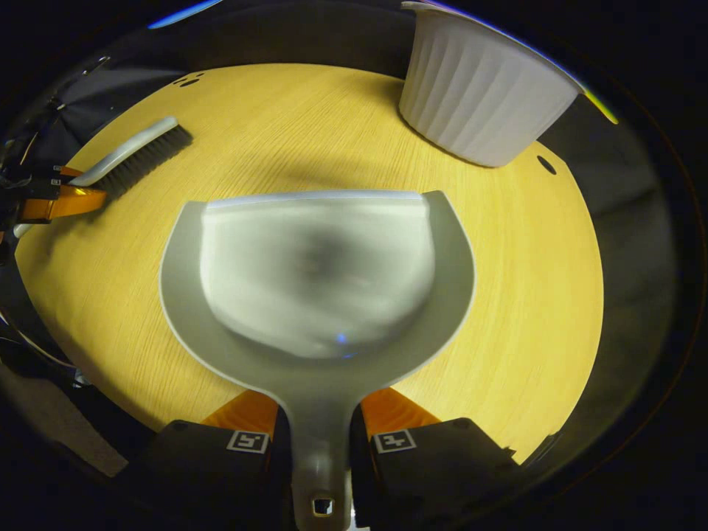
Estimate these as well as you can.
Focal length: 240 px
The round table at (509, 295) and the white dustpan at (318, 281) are 186 mm apart.
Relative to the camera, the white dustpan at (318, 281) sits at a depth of 160 mm.
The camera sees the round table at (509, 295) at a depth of 196 mm.
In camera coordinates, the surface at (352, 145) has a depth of 221 mm.
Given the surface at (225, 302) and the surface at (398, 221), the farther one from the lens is the surface at (398, 221).
